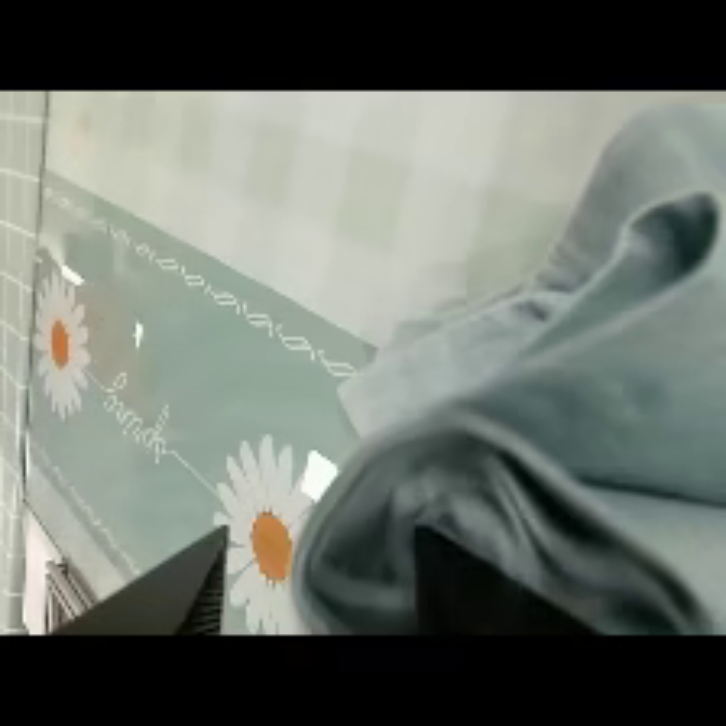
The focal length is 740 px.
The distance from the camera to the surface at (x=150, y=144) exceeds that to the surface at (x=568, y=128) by 9.1 in.
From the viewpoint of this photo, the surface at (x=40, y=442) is 28.5 in away.
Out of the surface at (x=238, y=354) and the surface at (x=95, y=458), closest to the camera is the surface at (x=238, y=354).
